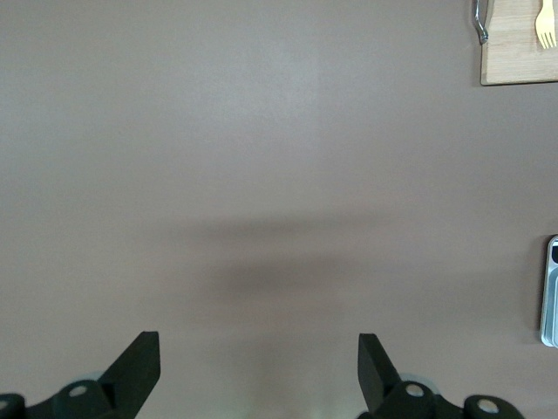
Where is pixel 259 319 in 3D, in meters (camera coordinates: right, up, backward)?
(-0.040, -0.189, -0.600)

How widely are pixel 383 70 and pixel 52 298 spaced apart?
67.4cm

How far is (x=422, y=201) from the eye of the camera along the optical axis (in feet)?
1.826

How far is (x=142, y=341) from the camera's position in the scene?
135mm

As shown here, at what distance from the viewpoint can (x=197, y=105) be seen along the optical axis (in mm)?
525

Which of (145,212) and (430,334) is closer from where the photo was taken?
(145,212)

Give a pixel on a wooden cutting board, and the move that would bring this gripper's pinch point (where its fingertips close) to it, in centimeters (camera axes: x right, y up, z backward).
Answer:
[519,62], offset (37.5, 29.4, -35.0)

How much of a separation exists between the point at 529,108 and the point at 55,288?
0.843 metres

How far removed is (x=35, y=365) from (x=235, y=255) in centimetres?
43.2

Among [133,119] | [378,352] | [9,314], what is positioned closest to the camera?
[378,352]

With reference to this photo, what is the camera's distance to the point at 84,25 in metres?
0.501

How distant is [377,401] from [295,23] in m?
0.517

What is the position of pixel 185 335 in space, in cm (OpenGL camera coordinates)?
(-17.4, -22.0, -60.6)

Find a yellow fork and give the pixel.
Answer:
(546,26)

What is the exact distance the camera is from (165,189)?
1.810 ft

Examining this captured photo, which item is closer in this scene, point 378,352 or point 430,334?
point 378,352

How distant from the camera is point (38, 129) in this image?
53.1 centimetres

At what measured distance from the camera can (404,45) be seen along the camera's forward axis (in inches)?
19.99

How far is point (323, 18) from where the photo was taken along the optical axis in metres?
0.499
